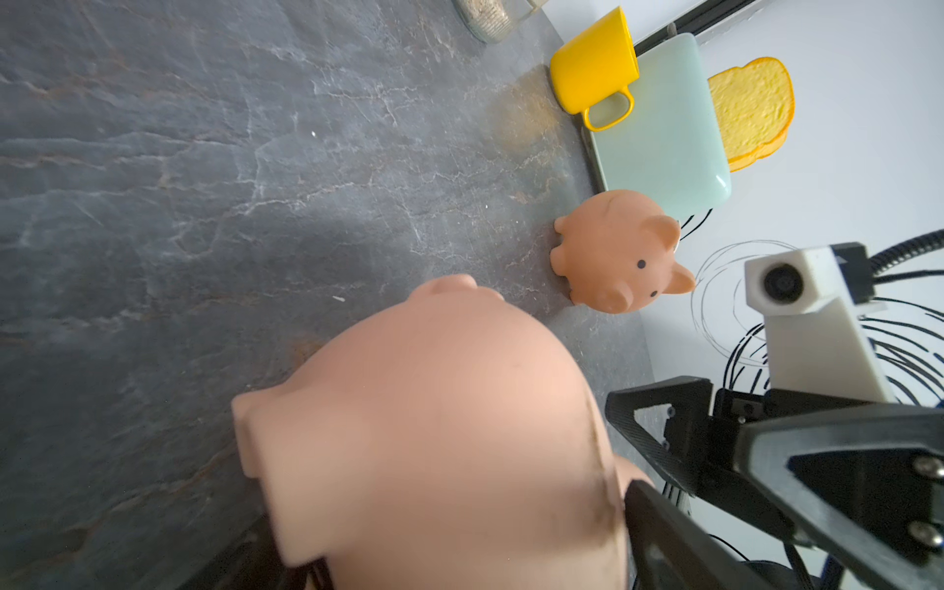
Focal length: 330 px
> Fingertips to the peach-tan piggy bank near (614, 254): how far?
249 millimetres
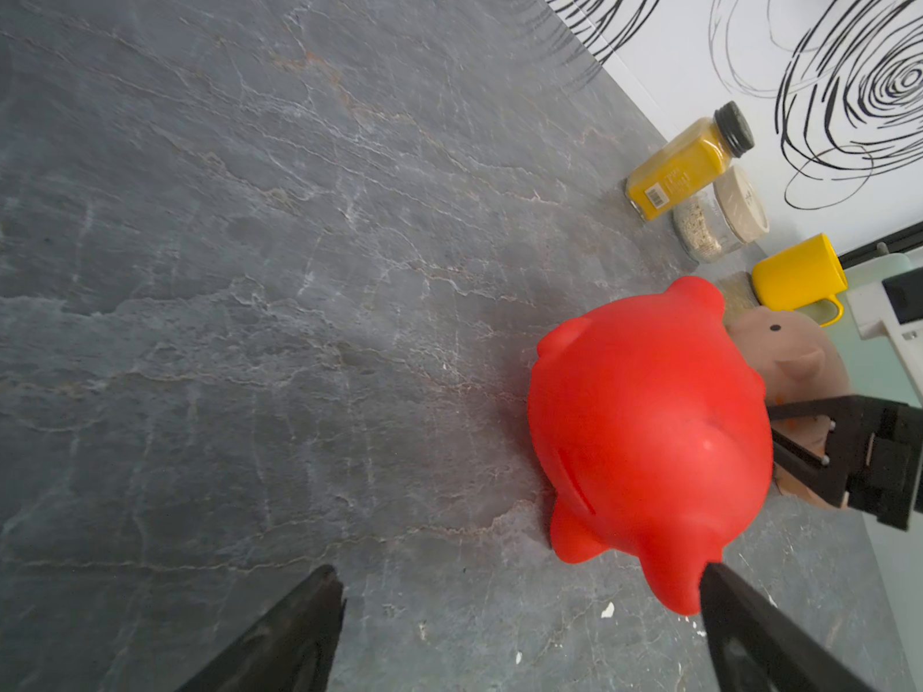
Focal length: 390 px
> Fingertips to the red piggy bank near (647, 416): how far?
73 millimetres
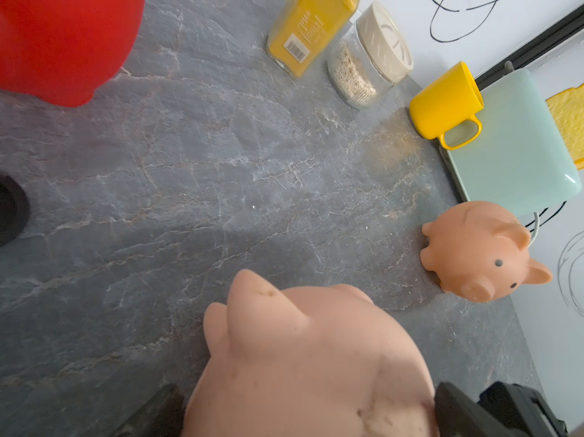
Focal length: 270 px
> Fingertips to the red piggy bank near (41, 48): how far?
140 millimetres
